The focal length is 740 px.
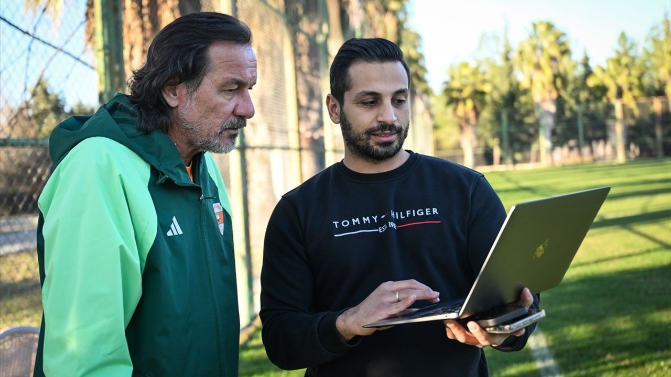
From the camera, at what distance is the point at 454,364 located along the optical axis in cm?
262

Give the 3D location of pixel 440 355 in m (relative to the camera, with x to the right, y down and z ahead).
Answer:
(0.37, 0.59, 2.62)

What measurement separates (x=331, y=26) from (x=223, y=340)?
1329cm

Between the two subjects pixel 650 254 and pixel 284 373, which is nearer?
pixel 284 373

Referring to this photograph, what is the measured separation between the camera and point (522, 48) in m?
64.8

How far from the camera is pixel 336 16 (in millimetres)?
15820

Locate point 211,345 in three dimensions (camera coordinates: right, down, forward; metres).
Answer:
(-0.41, 0.52, 2.42)

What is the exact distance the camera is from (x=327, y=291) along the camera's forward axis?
2.71m

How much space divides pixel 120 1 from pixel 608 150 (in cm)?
4863

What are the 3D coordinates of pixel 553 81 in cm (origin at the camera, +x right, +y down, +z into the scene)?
(1829, -898, 6181)

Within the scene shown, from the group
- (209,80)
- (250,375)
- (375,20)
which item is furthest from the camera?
(375,20)

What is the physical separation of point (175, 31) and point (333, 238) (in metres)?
0.91

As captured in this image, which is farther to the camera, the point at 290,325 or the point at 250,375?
the point at 250,375

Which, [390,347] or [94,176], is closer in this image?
[94,176]

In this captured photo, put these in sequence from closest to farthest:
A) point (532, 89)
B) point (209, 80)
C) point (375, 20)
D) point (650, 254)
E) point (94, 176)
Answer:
point (94, 176) < point (209, 80) < point (650, 254) < point (375, 20) < point (532, 89)

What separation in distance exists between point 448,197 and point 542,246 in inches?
17.8

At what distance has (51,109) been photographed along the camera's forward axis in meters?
4.62

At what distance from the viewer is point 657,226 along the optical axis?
12.9 meters

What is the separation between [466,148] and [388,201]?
60160mm

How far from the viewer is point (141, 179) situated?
2.18 m

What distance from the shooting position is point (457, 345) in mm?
2648

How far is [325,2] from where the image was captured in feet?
39.1

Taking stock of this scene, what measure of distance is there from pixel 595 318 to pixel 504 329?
5.40 meters
